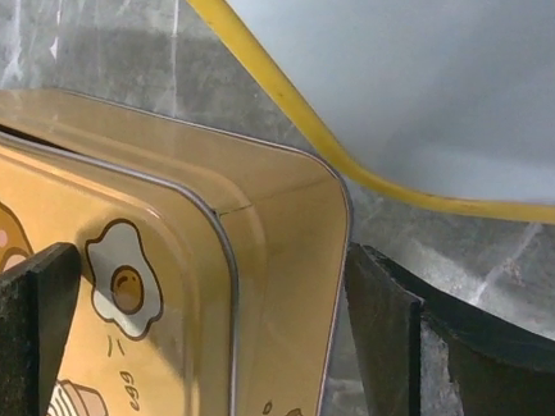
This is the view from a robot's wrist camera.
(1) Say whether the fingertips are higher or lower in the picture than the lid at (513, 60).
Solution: Lower.
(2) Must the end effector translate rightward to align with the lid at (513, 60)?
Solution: Yes.
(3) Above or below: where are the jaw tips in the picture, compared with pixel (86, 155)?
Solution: Below.
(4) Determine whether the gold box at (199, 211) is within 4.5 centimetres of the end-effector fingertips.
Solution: Yes.
